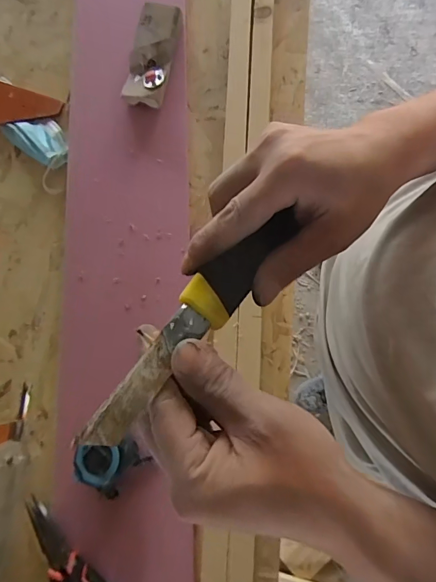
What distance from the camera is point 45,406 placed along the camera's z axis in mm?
571

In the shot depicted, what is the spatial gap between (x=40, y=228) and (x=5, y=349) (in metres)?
0.166

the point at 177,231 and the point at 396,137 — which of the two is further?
the point at 177,231

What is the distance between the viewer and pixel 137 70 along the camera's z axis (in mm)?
566

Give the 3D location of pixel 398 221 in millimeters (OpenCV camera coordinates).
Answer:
(132, -52, 273)

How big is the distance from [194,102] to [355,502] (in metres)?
0.536

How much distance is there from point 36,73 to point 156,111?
0.678 ft

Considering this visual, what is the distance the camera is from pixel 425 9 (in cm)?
130.4

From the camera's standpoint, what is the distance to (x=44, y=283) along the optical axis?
590mm

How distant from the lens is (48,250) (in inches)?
23.37

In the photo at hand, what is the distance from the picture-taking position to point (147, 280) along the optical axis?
0.539 meters

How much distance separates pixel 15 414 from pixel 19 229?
24.5 centimetres

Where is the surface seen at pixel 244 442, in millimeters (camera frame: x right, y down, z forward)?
(14, 69, 197)

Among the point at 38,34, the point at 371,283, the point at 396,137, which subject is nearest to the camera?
the point at 396,137

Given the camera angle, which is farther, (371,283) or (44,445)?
(44,445)

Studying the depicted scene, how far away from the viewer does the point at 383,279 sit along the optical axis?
0.260 m

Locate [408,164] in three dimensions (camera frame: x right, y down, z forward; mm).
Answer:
(118, -79, 226)

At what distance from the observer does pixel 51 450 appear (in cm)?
55.7

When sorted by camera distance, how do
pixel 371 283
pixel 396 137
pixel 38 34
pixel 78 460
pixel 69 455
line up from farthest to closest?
pixel 38 34 → pixel 69 455 → pixel 78 460 → pixel 371 283 → pixel 396 137

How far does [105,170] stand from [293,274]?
1.406 ft

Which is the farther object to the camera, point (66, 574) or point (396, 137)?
point (66, 574)

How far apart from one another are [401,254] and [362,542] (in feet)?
0.534

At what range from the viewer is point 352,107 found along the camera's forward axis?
4.365 ft
